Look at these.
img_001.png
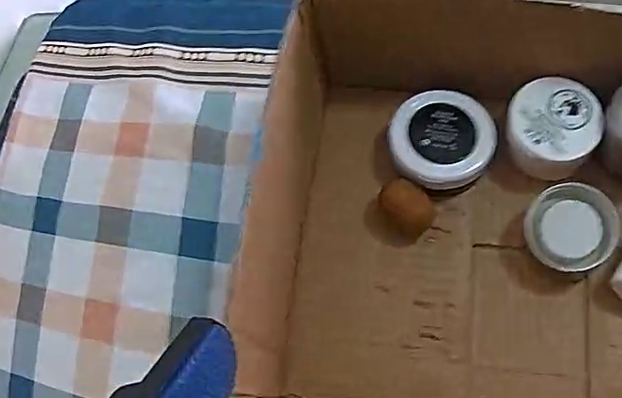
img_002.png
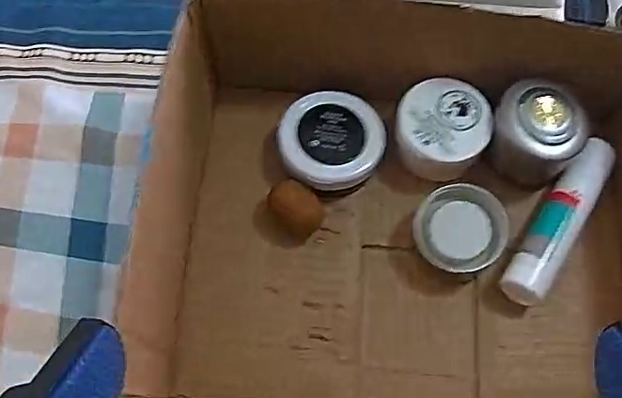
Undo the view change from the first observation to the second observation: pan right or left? left
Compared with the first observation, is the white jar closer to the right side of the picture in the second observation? no
